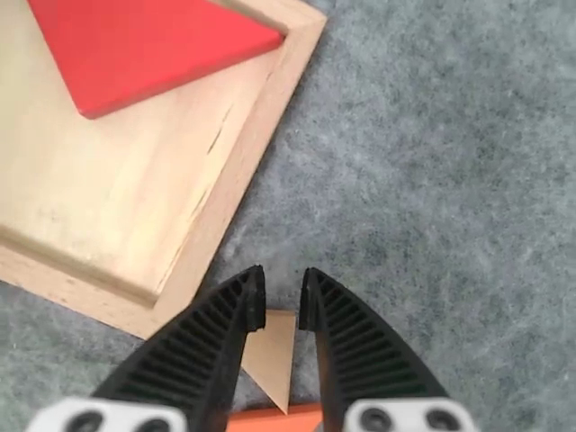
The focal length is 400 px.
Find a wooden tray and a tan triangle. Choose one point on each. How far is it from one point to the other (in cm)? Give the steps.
Wooden tray: pixel (119, 202), depth ≈ 13.8 cm
Tan triangle: pixel (268, 350), depth ≈ 14.1 cm
Difference in the image plane ≈ 7.2 cm
Depth difference = 14.1 - 13.8 = 0.3 cm
Total distance = √(difference in the image plane² + depth difference²) = √(7.2² + 0.3²) = 7.2 cm
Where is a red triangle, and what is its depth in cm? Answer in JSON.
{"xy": [121, 51], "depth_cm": 12.9}
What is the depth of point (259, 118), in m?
0.136
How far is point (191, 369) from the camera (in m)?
0.086
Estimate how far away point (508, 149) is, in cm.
15.7
